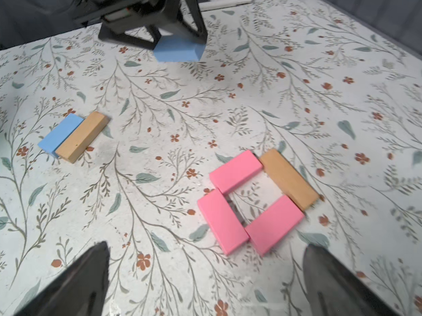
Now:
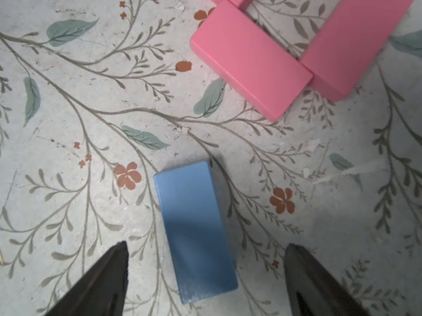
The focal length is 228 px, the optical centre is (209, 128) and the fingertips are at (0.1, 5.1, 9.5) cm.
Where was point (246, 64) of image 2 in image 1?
[219, 220]
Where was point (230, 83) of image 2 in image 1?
[210, 228]
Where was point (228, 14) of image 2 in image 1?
[217, 194]
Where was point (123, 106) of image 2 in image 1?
[155, 222]
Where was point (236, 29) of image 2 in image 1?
[219, 202]
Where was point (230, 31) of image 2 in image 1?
[216, 202]
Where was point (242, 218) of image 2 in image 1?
[195, 312]
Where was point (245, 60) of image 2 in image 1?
[219, 218]
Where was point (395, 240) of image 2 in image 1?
out of view
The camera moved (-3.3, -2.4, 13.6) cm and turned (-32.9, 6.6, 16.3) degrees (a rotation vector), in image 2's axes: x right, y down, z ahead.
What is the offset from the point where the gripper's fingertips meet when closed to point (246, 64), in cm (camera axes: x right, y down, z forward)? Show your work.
In image 1: (219, 220)
Lens distortion: small
Corrected for the turn = (219, 220) rotated by (32.9, -6.6, -16.3) degrees = (198, 83)
Disparity in x = 198 - 246 = -48 px
Pixels from centre = 198 - 209 = -11 px
Depth = (focal length * move right - pixels from centre * move ahead) / disparity = (228 * (-3.3) - (-11) * 13.6) / (-48) = (-752.4 - (-149.6)) / (-48) = -602.8 / (-48) = 12.6 cm
Right of the camera ≈ 2.0 cm
Down from the camera ≈ -3.3 cm
Offset = (right, down, depth) - fingertips = (2.0, -3.3, 12.6) - (0.1, 5.1, 9.5) = (1.9, -8.4, 3.1) cm
Between the fingers? no
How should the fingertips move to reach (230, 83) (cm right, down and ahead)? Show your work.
In image 1: (210, 228)
Lens distortion: small, but non-square pixels can throw off triangulation
Depth by eye ≈ 12.4 cm
Right of the camera ≈ 1.2 cm
Down from the camera ≈ -2.3 cm
Offset = (right, down, depth) - fingertips = (1.2, -2.3, 12.4) - (0.1, 5.1, 9.5) = (1.1, -7.4, 2.9) cm
Between the fingers? no
